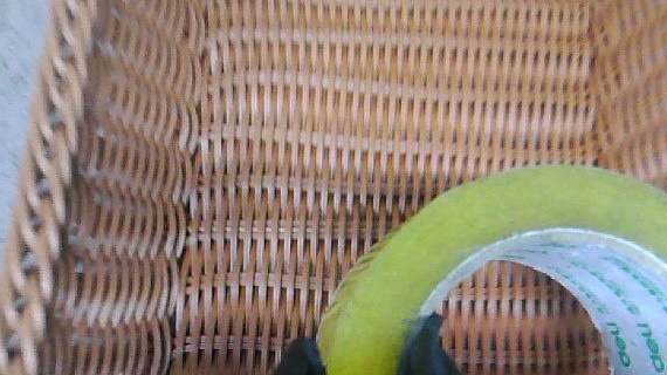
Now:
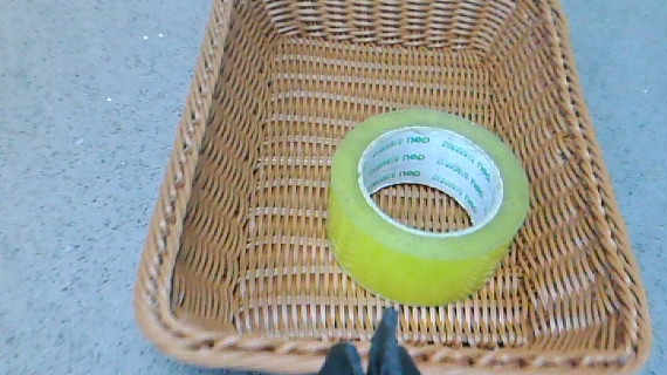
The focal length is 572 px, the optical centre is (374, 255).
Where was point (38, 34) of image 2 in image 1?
out of view
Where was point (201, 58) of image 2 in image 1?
[37, 92]
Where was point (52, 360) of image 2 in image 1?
out of view
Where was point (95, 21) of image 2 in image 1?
out of view
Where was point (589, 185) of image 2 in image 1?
out of view
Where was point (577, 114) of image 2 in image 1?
out of view
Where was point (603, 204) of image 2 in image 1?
out of view
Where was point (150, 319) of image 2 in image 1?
out of view
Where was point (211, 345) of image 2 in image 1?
out of view
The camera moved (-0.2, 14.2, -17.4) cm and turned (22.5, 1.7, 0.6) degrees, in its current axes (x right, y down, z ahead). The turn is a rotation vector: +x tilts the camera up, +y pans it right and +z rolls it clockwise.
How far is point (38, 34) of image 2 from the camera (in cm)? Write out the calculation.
Match in image 1: out of view, so can't triangulate
Estimated depth ≈ 44.4 cm
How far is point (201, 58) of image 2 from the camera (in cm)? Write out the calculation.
Match in image 1: (37, 92)
Lens distortion: small
With the camera's turn undone = (37, 92) rotated by (-22.5, -1.7, -0.6) degrees = (24, 324)
Disparity in y = 324 - 58 = 266 px
Pixels from centre = 324 - 255 = 69 px
Depth = (focal length × move down - pixels from centre × move ahead) / disparity = (572 × 14.2 - 69 × (-17.4)) / 266 = (8122.4 - (-1200.6)) / 266 = 9323 / 266 = 35.0 cm
